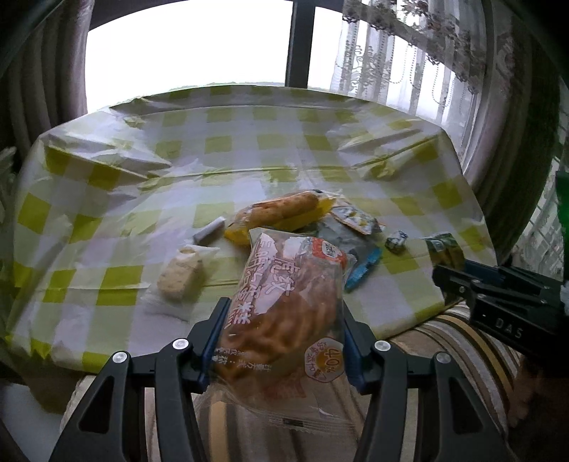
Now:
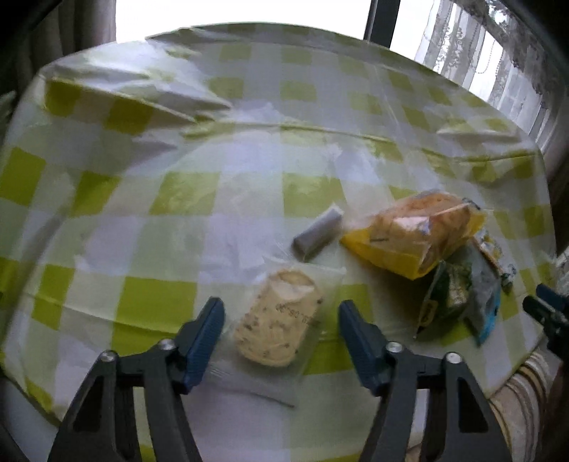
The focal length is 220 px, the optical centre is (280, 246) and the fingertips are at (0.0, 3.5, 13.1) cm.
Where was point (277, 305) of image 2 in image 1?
[176, 262]
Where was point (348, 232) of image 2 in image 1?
[227, 229]
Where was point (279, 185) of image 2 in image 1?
[194, 211]
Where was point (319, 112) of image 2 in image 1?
[232, 158]
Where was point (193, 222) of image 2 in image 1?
[144, 237]
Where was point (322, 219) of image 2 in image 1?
[211, 224]
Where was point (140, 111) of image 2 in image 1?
[111, 173]
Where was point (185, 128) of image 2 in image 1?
[140, 184]
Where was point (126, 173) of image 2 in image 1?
[105, 215]
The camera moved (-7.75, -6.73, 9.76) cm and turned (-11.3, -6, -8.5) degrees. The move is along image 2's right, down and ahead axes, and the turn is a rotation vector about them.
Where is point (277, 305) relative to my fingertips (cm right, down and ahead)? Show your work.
Match in image 1: (176, 262)
Lens distortion: small
With the camera's turn undone = (176, 262) rotated by (11.3, 6, 8.5) degrees = (204, 205)
Shift in y = 205 − 305 = -100 px
Pixels from centre = 205 − 246 = -41 px
Depth = (focal length × move down − pixels from centre × move ahead) ÷ shift = (220 × (-6.73) − (-41) × 9.76) ÷ (-100) = (-1480.6 − (-400.16)) ÷ (-100) = -1080.44 ÷ (-100) = 10.8 cm
Right of the camera = (x − centre x) × depth ÷ focal length = (277 − 280) × 10.8 ÷ 220 = -0.1 cm
Down from the camera = (y − centre y) × depth ÷ focal length = (305 − 246) × 10.8 ÷ 220 = 2.9 cm
Offset = (right, down, depth) − fingertips = (-0.1, 2.9, 10.8) − (0.0, 3.5, 13.1) = (-0.1, -0.6, -2.3) cm
Between the fingers? maybe
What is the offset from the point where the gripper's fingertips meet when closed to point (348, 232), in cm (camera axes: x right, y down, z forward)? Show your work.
Match in image 1: (227, 229)
Lens distortion: small
With the camera's turn undone = (227, 229) rotated by (11.3, 6, 8.5) degrees = (256, 179)
Shift in x = 256 − 348 = -92 px
Pixels from centre = 256 − 280 = -24 px
Depth = (focal length × move right − pixels from centre × move ahead) ÷ shift = (220 × (-7.75) − (-24) × 9.76) ÷ (-92) = (-1705 − (-234.24)) ÷ (-92) = -1470.76 ÷ (-92) = 16.0 cm
Right of the camera ≈ 5.1 cm
Down from the camera ≈ -1.0 cm
Offset = (right, down, depth) − fingertips = (5.1, -1.0, 16.0) − (0.0, 3.5, 13.1) = (5.1, -4.5, 2.9) cm
Between the fingers? no
